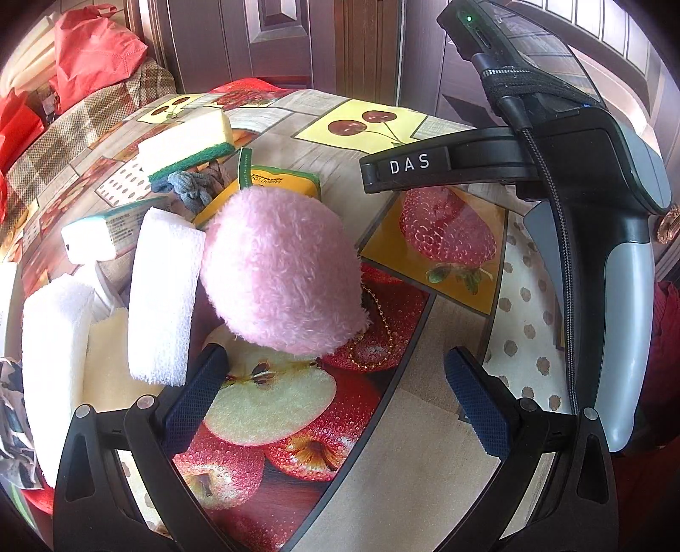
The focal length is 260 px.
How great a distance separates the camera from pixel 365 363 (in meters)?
0.112

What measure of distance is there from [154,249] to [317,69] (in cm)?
64.9

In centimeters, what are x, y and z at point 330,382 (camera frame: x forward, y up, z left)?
(10.7, -4.5, 0.2)

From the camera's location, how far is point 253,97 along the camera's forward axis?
1.013 ft

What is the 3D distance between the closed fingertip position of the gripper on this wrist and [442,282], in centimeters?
6.6

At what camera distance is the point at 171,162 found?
0.124m

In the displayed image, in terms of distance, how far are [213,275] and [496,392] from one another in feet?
0.337

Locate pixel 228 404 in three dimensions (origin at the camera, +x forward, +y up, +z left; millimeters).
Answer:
(99, -56, 47)

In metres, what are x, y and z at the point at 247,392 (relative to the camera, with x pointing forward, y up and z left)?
(0.103, -0.050, 0.039)

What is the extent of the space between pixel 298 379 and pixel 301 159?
173 millimetres

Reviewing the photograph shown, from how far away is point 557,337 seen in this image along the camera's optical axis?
109 millimetres

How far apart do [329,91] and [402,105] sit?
0.239m

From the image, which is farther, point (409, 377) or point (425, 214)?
point (425, 214)

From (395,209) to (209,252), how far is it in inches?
4.84

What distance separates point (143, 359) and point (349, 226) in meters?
0.129

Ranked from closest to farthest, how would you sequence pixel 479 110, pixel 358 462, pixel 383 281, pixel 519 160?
pixel 519 160 < pixel 358 462 < pixel 383 281 < pixel 479 110

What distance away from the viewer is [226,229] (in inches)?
3.13

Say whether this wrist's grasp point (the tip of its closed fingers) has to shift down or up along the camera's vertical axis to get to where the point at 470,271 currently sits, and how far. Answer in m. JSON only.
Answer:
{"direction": "up", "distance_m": 0.039}

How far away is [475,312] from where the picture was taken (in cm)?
12.3

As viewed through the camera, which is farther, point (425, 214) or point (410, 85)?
point (410, 85)

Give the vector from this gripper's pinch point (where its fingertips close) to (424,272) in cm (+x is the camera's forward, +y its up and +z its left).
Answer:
(0.7, 3.8, -4.8)

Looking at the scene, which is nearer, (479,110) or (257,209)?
(257,209)

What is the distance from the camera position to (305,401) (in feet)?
0.334

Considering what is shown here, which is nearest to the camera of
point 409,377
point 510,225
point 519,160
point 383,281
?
point 519,160

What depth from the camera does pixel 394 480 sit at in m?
0.081

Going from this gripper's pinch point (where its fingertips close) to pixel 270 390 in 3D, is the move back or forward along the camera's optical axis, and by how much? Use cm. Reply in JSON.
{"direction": "back", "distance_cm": 2.7}

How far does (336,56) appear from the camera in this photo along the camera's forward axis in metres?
0.334
